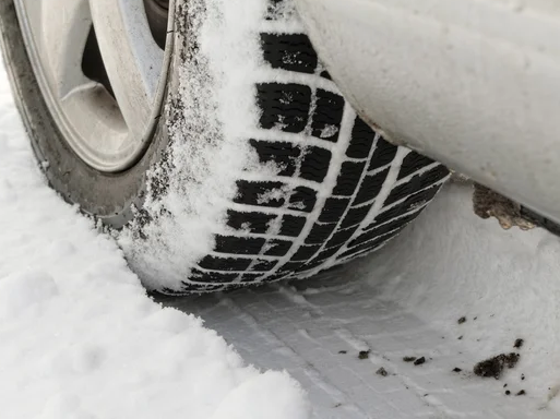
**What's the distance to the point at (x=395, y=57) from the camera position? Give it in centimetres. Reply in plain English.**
In this image, the depth of the point at (x=395, y=57) is roughly 71.9 cm.

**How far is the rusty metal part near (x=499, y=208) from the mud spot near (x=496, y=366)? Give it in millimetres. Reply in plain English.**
A string stretched from the rusty metal part near (x=499, y=208) to the mud spot near (x=496, y=366) would measure 185 mm.

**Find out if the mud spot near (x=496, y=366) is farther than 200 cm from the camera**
No

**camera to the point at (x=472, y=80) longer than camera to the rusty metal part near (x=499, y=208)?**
No

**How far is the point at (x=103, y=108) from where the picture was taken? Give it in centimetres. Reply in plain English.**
Looking through the camera, the point at (x=103, y=108) is about 115.0 cm away.

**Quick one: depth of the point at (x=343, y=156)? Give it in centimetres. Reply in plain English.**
Seen from the camera, the point at (x=343, y=156) lies at a depth of 88.2 cm.

